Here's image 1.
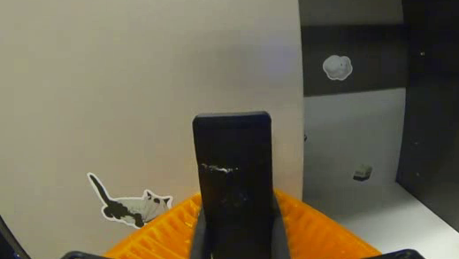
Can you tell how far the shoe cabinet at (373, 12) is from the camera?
In camera coordinates, the shoe cabinet at (373, 12) has a depth of 13.6 in.
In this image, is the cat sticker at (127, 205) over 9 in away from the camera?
Nope.
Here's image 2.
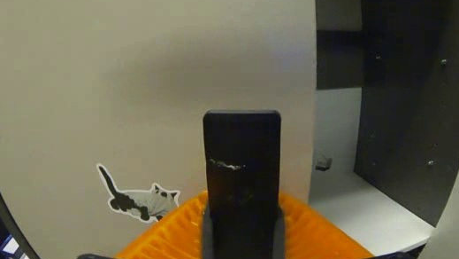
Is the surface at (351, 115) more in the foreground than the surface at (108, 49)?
Nope.
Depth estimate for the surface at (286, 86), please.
The distance from the camera to the surface at (286, 86) is 5.4 in.
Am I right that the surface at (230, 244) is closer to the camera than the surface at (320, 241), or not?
Nope.
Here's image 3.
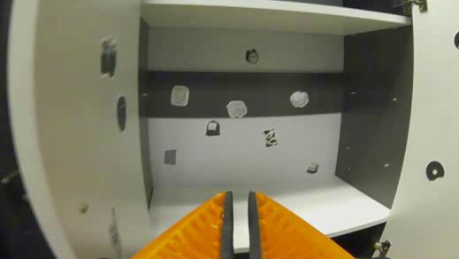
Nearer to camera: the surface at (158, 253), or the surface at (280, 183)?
Looking at the surface at (158, 253) and the surface at (280, 183), what sits nearer the lens is the surface at (158, 253).
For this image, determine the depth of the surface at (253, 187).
The distance from the camera to the surface at (253, 187) comes out to 25.2 in.
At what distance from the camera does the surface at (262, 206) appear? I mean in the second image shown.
The distance from the camera to the surface at (262, 206) comes out to 4.6 in.
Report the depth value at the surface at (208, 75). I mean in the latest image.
The surface at (208, 75) sits 22.2 in from the camera.
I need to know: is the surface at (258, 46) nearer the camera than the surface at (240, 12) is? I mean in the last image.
Nope.
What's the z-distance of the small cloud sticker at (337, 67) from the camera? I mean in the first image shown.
As far as I can tell, the small cloud sticker at (337, 67) is 15.3 in from the camera.
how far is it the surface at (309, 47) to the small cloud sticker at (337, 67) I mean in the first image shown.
Measured in 3D, the distance from the surface at (309, 47) to the small cloud sticker at (337, 67) is 2.2 in.
